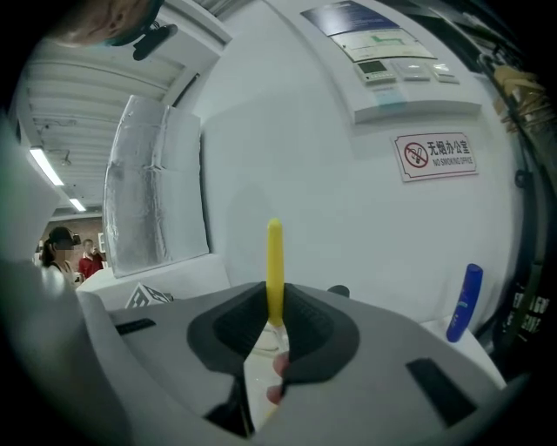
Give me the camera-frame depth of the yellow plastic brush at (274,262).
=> 10.0 cm
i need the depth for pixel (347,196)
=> 28.9 cm
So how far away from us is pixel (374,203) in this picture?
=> 26.1 cm
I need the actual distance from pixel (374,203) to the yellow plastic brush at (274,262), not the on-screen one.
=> 28.4 cm
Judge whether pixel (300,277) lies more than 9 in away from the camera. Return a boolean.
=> true
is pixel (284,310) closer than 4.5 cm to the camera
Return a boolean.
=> false
